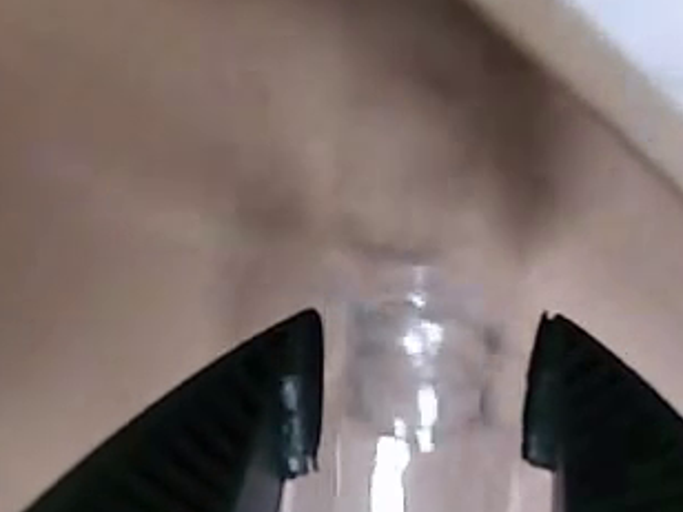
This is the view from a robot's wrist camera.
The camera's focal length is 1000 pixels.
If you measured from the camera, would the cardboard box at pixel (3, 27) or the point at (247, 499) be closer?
The point at (247, 499) is the nearer one.
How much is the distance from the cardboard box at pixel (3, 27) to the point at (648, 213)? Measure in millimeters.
I'd say 93 millimeters.
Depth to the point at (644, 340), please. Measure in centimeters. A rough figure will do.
15 centimeters.
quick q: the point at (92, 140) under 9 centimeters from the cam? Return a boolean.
false
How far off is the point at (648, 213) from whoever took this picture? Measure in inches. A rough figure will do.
The camera is 6 inches from the point at (648, 213).
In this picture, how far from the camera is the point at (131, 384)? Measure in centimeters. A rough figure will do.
About 15 centimeters from the camera.
